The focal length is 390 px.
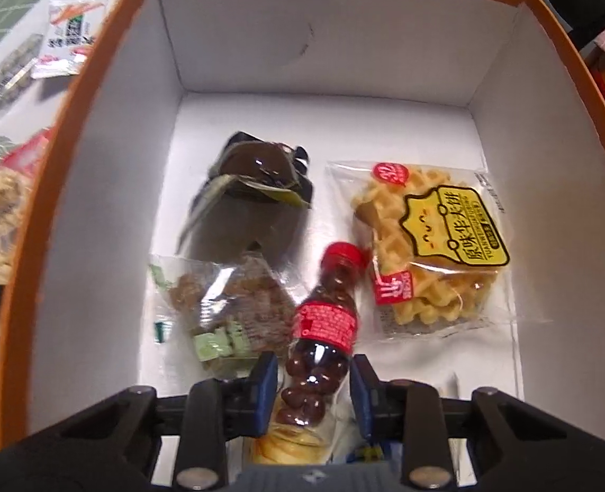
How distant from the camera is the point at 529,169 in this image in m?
0.19

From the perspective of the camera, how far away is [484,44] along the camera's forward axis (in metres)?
0.20

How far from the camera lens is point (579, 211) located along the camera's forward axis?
0.15m

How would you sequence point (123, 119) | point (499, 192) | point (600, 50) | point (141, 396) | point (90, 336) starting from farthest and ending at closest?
point (600, 50) > point (499, 192) > point (123, 119) > point (90, 336) > point (141, 396)

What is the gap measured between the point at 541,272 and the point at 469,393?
0.07 meters

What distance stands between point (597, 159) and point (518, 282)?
92 millimetres

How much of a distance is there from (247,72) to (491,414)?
0.24 m

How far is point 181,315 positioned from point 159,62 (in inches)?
5.60

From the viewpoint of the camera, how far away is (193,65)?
9.06 inches

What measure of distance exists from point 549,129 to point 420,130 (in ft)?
0.32

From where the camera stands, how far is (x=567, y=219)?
0.16 metres

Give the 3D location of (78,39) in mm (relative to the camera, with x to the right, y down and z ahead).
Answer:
(-193, -180, 267)

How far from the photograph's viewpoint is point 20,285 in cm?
9.0

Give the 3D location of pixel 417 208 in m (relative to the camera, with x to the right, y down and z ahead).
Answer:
(0.057, -0.019, 0.192)

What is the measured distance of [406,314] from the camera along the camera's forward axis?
0.18 metres

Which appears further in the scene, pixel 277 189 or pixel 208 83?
pixel 208 83

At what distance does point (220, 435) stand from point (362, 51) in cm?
22.5

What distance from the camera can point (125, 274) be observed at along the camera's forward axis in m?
0.17

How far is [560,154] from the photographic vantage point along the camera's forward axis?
0.524 ft

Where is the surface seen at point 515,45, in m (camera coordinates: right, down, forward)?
(0.124, -0.122, 0.189)

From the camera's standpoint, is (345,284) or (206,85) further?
(206,85)

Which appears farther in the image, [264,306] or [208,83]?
[208,83]

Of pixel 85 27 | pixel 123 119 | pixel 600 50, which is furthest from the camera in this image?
pixel 600 50
